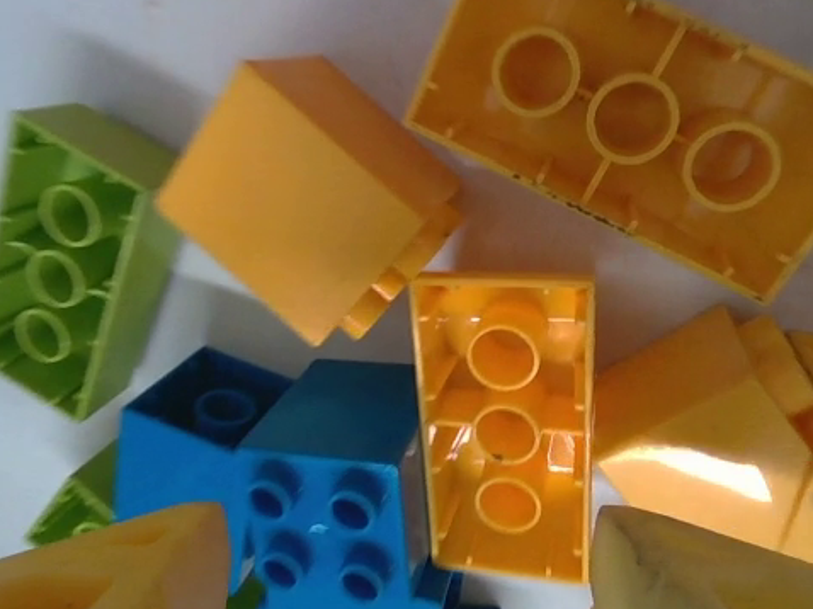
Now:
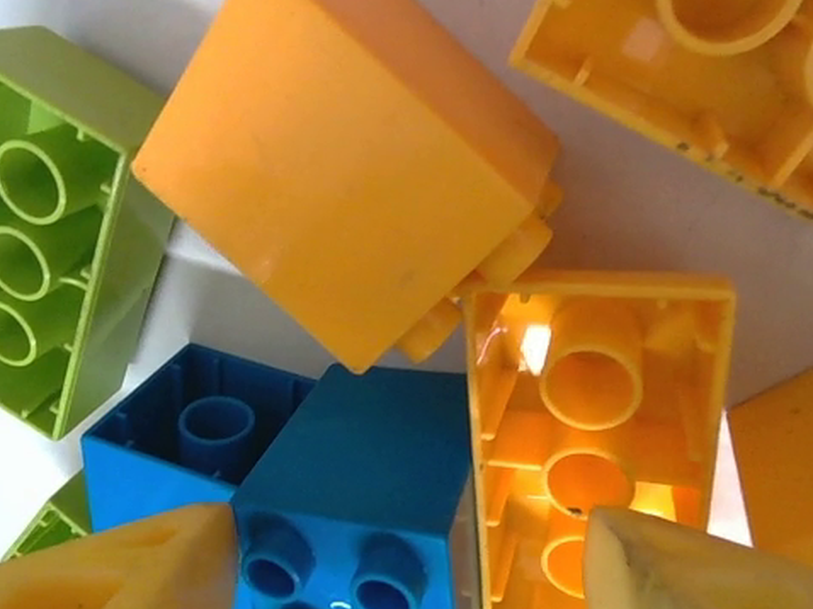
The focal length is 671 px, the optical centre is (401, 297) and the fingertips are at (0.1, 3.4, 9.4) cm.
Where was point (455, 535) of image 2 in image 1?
[405, 466]
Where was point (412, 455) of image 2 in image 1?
[369, 418]
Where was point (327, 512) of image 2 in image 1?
[311, 452]
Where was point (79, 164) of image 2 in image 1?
[106, 200]
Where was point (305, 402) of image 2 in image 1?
[292, 386]
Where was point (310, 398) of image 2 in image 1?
[296, 384]
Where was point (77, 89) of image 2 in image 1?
[108, 147]
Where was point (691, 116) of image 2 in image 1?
[534, 158]
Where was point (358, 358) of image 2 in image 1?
[315, 335]
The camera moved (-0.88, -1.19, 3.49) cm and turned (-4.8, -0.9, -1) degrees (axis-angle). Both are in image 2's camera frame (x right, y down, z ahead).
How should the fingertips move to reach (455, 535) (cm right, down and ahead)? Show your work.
Match in image 1: (405, 466)
Lens distortion: small
Corrected for the turn = (405, 466) rotated by (4.8, 0.9, 1) degrees = (413, 407)
Shift in y = 407 - 535 = -128 px
Pixels from centre = 407 - 297 = 110 px
Depth = (focal length · move down - pixels from centre · move ahead) / shift = (671 · (-1.19) - 110 · 3.49) / (-128) = (-798.49 - 383.9) / (-128) = -1182.39 / (-128) = 9.2 cm
Right of the camera = (x - centre x) · depth / focal length = (455 - 401) · 9.2 / 671 = 0.7 cm
Down from the camera = (y - centre y) · depth / focal length = (535 - 297) · 9.2 / 671 = 3.3 cm
From the fingertips = (right, down, depth) - fingertips = (0.7, 3.3, 9.2) - (0.1, 3.4, 9.4) = (0.6, -0.1, -0.2) cm
Between the fingers? yes
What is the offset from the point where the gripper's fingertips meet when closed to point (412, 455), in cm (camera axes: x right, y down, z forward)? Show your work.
Match in image 1: (369, 418)
Lens distortion: small
Corrected for the turn = (369, 418) rotated by (4.8, 0.9, 1) degrees = (378, 360)
Shift in y = 360 - 455 = -95 px
Pixels from centre = 360 - 297 = 63 px
Depth = (focal length · move down - pixels from centre · move ahead) / shift = (671 · (-1.19) - 63 · 3.49) / (-95) = (-798.49 - 219.87) / (-95) = -1018.36 / (-95) = 10.7 cm
Right of the camera = (x - centre x) · depth / focal length = (412 - 401) · 10.7 / 671 = 0.2 cm
Down from the camera = (y - centre y) · depth / focal length = (455 - 297) · 10.7 / 671 = 2.5 cm
From the fingertips = (right, down, depth) - fingertips = (0.2, 2.5, 10.7) - (0.1, 3.4, 9.4) = (0.1, -0.9, 1.3) cm
Between the fingers? no
